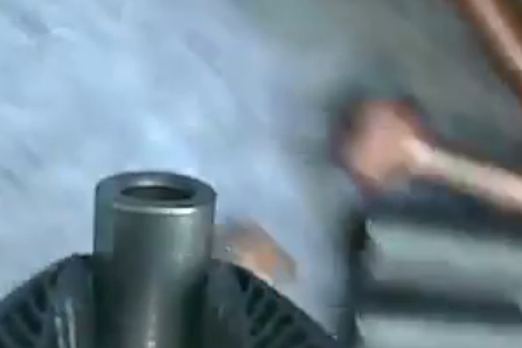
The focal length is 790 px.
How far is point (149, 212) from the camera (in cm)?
11.1
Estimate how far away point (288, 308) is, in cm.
11.2
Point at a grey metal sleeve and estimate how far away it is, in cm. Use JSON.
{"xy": [152, 217], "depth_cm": 11.1}
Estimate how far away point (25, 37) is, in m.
0.147
